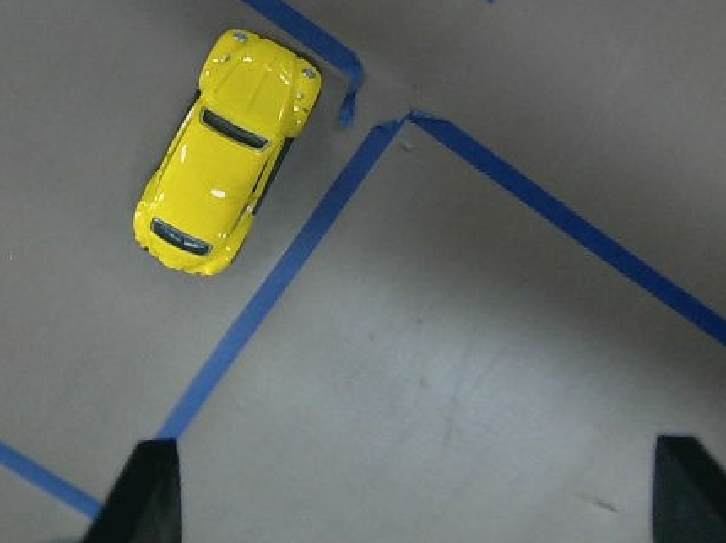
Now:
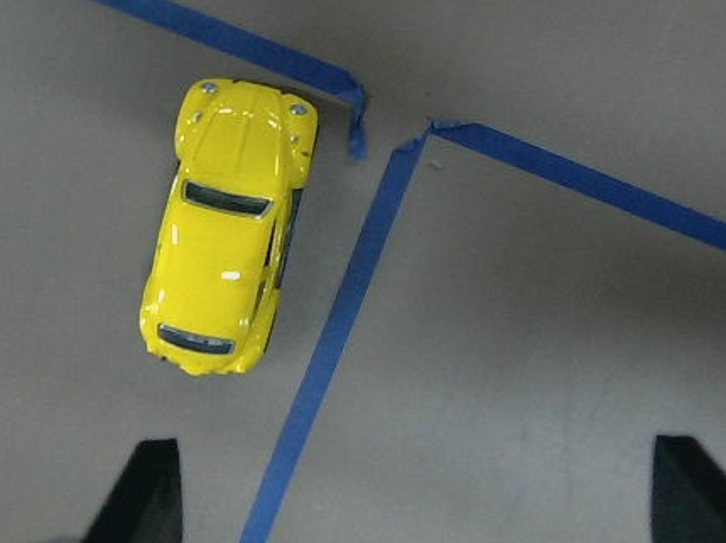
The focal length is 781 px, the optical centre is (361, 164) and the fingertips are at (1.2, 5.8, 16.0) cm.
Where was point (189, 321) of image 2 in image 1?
[179, 221]
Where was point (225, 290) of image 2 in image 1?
[213, 204]
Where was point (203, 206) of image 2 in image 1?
[214, 131]
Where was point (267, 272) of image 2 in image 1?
[252, 197]
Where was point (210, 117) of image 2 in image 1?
[235, 61]
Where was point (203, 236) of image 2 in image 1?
[208, 156]
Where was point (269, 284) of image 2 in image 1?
[250, 208]
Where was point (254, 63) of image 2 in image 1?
[279, 26]
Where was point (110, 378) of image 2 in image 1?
[96, 255]
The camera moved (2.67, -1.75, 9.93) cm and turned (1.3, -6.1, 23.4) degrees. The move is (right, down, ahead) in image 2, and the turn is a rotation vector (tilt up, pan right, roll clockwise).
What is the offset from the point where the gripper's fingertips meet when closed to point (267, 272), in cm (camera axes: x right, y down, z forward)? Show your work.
In image 1: (252, 197)
Lens distortion: small
Corrected for the turn = (252, 197) rotated by (-1.3, 6.1, -23.4) degrees = (359, 238)
Disparity in x = 359 - 267 = 92 px
Pixels from centre = 359 - 361 = -2 px
Depth = (focal length · move right - pixels from centre · move ahead) / disparity = (781 · 2.67 - (-2) · 9.93) / 92 = (2085.27 - (-19.86)) / 92 = 2105.13 / 92 = 22.9 cm
Right of the camera = (x - centre x) · depth / focal length = (267 - 361) · 22.9 / 781 = -2.8 cm
Down from the camera = (y - centre y) · depth / focal length = (272 - 164) · 22.9 / 781 = 3.2 cm
Offset = (right, down, depth) - fingertips = (-2.8, 3.2, 22.9) - (1.2, 5.8, 16.0) = (-4.0, -2.6, 6.9) cm
Is that point where the fingertips would close? no
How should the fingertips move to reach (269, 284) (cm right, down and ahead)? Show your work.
In image 1: (250, 208)
Lens distortion: small
Corrected for the turn = (250, 208) rotated by (-1.3, 6.1, -23.4) degrees = (361, 248)
Disparity in x = 361 - 269 = 92 px
Pixels from centre = 361 - 361 = 0 px
Depth = (focal length · move right - pixels from centre · move ahead) / disparity = (781 · 2.67 - 0 · 9.93) / 92 = (2085.27 - 0) / 92 = 2085.27 / 92 = 22.7 cm
Right of the camera = (x - centre x) · depth / focal length = (269 - 361) · 22.7 / 781 = -2.7 cm
Down from the camera = (y - centre y) · depth / focal length = (284 - 164) · 22.7 / 781 = 3.5 cm
Offset = (right, down, depth) - fingertips = (-2.7, 3.5, 22.7) - (1.2, 5.8, 16.0) = (-3.9, -2.3, 6.7) cm
Is that point where the fingertips would close? no
